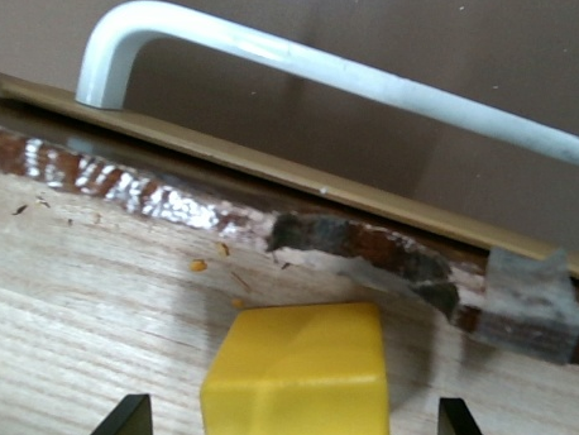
lateral offset of the white handle from the gripper fingers? In meters, please. Round it.
=> Left by 0.04 meters
Does the robot need to move its hand up or down, as its camera sees things, to point at the white handle?
=> Up
Relative to the claw's center line in the wrist camera, how far up or down is the yellow block? In meters, please. Round it.
=> Up by 0.02 meters
